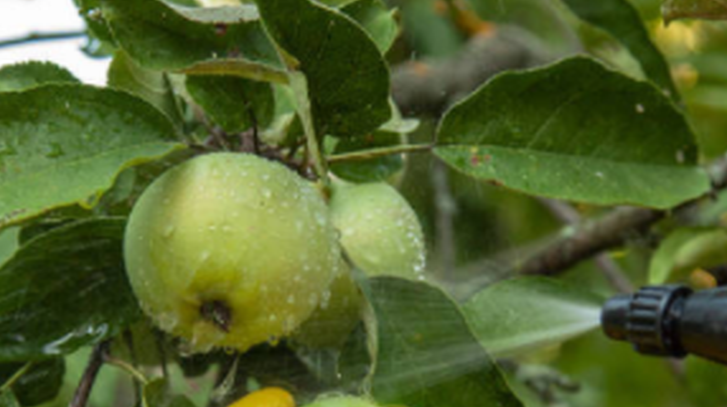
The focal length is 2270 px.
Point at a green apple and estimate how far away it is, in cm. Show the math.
Pixel: (230, 250)
Endpoints: (123, 255), (339, 248)
Apparent span = sqrt((339 - 123)**2 + (255 - 248)**2) = 216 px
Physical span ~ 5.9 cm
Distance = focal length * physical span / apparent span = 2270 * 5.9 / 216 = 62.0 cm
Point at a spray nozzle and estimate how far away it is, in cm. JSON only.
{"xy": [710, 324], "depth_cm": 55.2}
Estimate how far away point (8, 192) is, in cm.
62.0
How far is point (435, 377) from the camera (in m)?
0.647
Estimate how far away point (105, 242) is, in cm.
65.8
